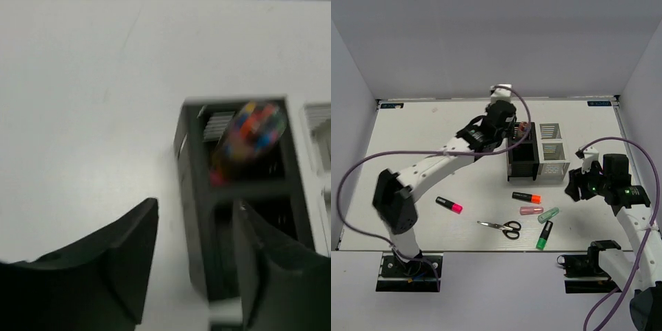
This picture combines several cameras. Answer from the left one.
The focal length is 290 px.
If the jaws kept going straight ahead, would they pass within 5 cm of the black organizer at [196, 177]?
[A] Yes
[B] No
B
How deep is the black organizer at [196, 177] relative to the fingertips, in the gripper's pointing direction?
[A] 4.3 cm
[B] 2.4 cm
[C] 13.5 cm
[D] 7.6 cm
D
